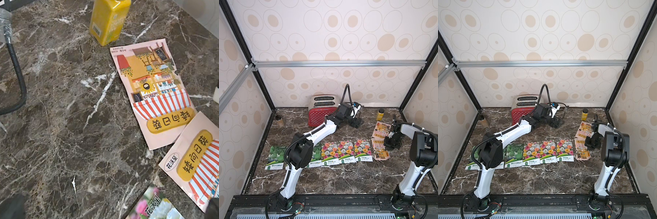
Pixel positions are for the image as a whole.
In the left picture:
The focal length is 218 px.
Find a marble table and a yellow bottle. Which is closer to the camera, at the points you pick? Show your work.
Marble table: pixel (56, 144), depth ≈ 28.3 cm
Yellow bottle: pixel (111, 16), depth ≈ 32.5 cm
Comparison: 28.3 < 32.5
Closer to the camera: marble table
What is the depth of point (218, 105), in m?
0.38
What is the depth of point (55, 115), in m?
0.30
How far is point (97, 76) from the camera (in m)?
0.35
